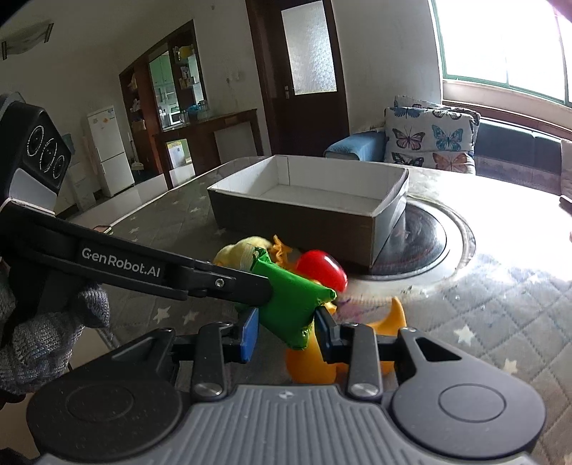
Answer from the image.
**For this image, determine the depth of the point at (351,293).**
approximately 27.9 cm

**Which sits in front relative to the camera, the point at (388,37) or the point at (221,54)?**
the point at (388,37)

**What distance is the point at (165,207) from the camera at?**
approximately 60.0 cm

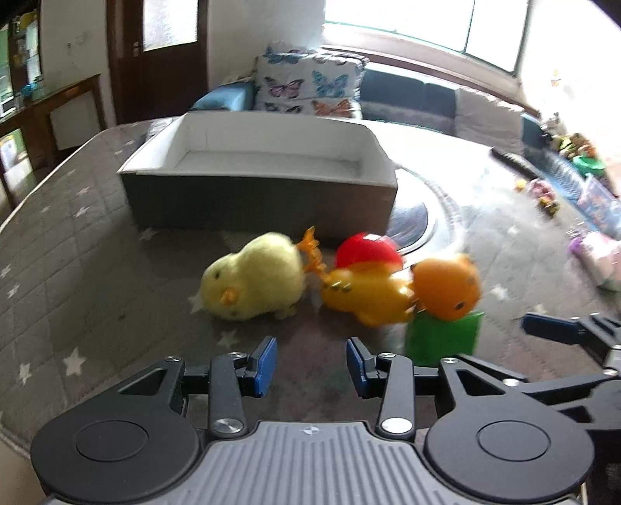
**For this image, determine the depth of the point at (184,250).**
approximately 26.2 cm

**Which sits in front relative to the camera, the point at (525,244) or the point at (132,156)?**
the point at (132,156)

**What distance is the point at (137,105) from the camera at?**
approximately 178.0 cm

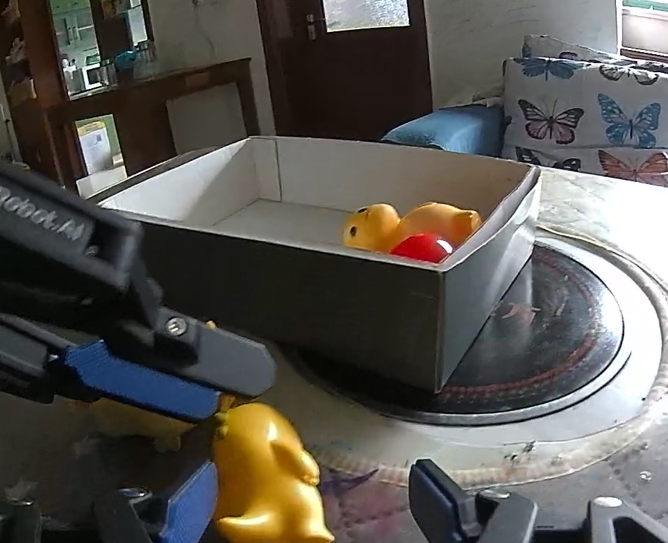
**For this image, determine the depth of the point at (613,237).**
approximately 39.9 cm

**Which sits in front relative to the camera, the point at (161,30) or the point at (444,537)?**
the point at (444,537)

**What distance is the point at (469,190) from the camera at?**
approximately 39.1 cm

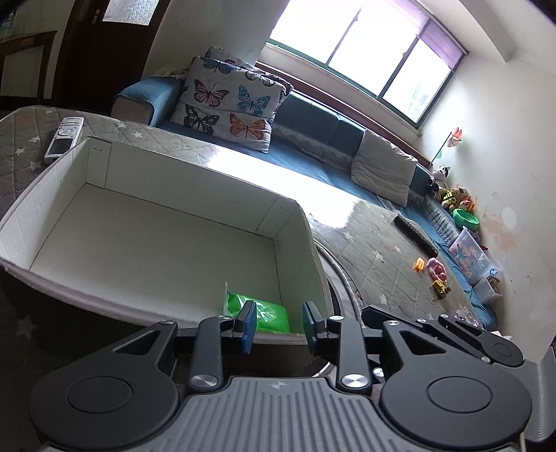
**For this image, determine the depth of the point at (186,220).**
approximately 30.0 cm

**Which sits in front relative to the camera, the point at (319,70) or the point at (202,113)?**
the point at (202,113)

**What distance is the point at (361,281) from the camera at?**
approximately 38.8 cm

